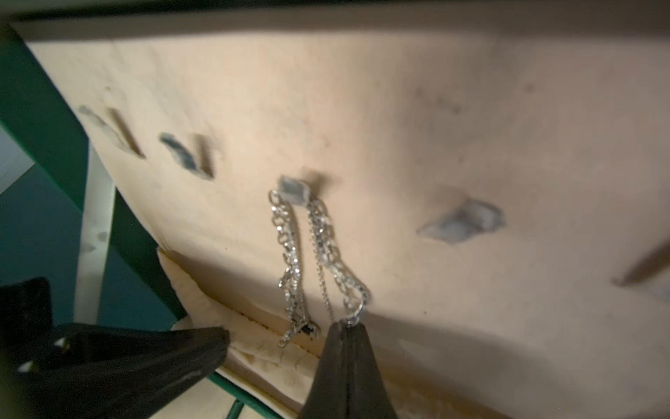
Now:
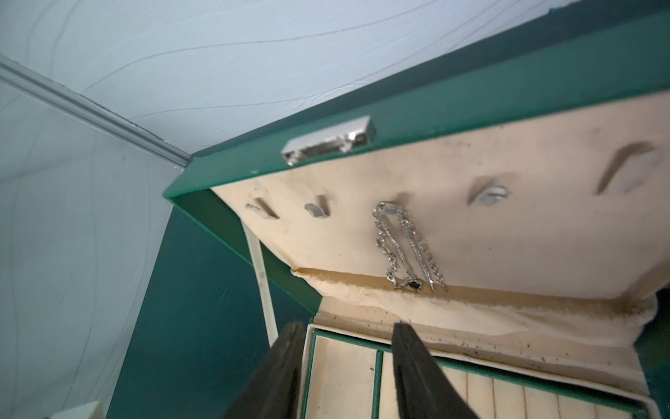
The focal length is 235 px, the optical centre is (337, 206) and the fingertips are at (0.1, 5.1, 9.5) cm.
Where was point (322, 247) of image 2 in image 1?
[203, 229]
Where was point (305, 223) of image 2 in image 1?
[181, 181]
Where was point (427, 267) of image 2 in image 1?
[332, 310]
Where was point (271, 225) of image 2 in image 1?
[136, 168]
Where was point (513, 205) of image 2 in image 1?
[492, 250]
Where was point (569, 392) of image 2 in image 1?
out of view
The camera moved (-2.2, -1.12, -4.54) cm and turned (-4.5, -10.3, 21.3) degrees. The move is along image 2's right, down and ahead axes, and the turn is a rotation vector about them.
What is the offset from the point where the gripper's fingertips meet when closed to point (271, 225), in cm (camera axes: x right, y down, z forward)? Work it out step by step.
Same point in image 1: (136, 168)
Lens distortion: small
Without the rotation = (136, 168) rotated by (4.5, 10.3, -21.3) degrees = (196, 215)
Parallax in x = 196 - 271 = -75 px
Pixels from centre = 196 - 337 = -141 px
Depth = (focal length * move right - pixels from centre * move ahead) / parallax = (235 * (-2.2) - (-141) * (-4.54)) / (-75) = (-517 - 640.14) / (-75) = -1157.14 / (-75) = 15.4 cm
Right of the camera = (x - centre x) * depth / focal length = (271 - 337) * 15.4 / 235 = -4.3 cm
Down from the camera = (y - centre y) * depth / focal length = (225 - 206) * 15.4 / 235 = 1.2 cm
Offset = (right, down, depth) - fingertips = (-4.3, 1.2, 15.4) - (0.1, 5.1, 9.5) = (-4.4, -3.9, 5.9) cm
Would closing now pinch that exact spot? no
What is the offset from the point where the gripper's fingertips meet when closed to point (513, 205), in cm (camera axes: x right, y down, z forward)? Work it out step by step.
Same point in image 1: (492, 250)
Lens distortion: small
Without the rotation = (492, 250) rotated by (4.5, 10.3, -21.3) degrees = (563, 160)
Parallax in x = 563 - 513 = 50 px
Pixels from centre = 563 - 337 = 226 px
Depth = (focal length * move right - pixels from centre * move ahead) / parallax = (235 * (-2.2) - 226 * (-4.54)) / 50 = (-517 - (-1026.04)) / 50 = 509.04 / 50 = 10.2 cm
Right of the camera = (x - centre x) * depth / focal length = (513 - 337) * 10.2 / 235 = 7.6 cm
Down from the camera = (y - centre y) * depth / focal length = (205 - 206) * 10.2 / 235 = 0.0 cm
Offset = (right, down, depth) - fingertips = (7.6, 0.0, 10.2) - (0.1, 5.1, 9.5) = (7.5, -5.1, 0.7) cm
Would closing now pinch that exact spot? no
